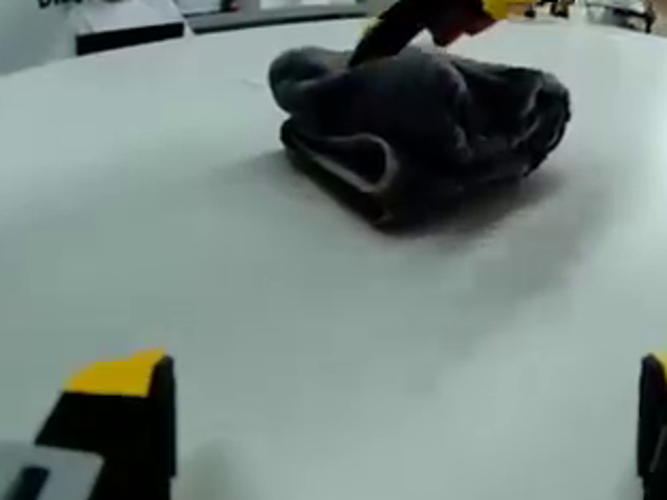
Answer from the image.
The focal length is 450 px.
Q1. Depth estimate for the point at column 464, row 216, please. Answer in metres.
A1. ~0.268 metres

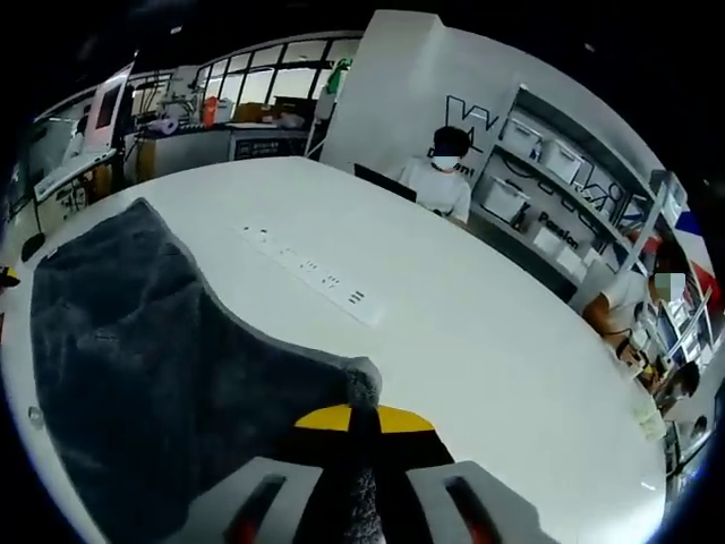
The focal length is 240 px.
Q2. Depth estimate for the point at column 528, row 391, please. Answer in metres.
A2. ~0.274 metres

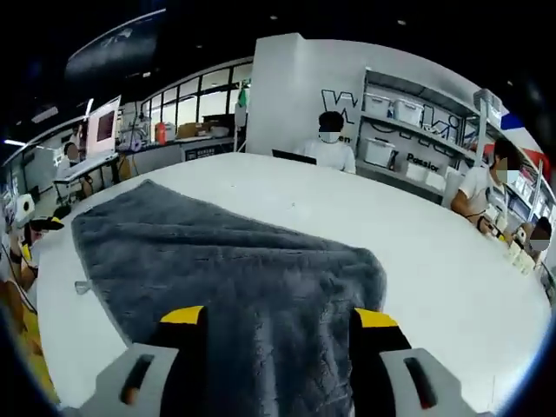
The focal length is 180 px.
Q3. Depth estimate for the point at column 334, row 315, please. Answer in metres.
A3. ~0.181 metres

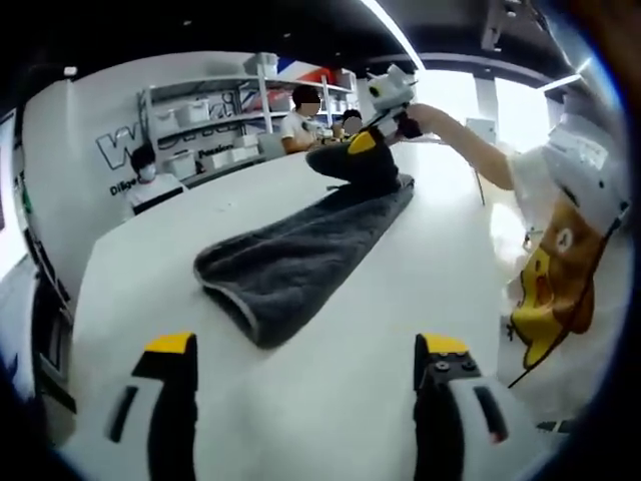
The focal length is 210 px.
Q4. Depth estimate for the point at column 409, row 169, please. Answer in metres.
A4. ~0.668 metres

